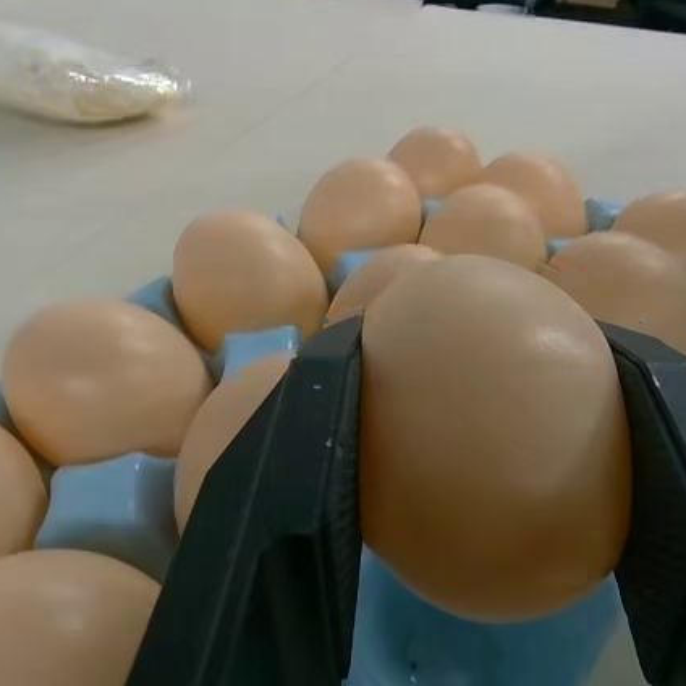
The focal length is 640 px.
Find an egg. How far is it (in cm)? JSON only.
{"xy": [494, 442], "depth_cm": 7.6}
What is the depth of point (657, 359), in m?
0.08
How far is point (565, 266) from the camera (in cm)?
17.7
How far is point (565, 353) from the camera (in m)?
0.08
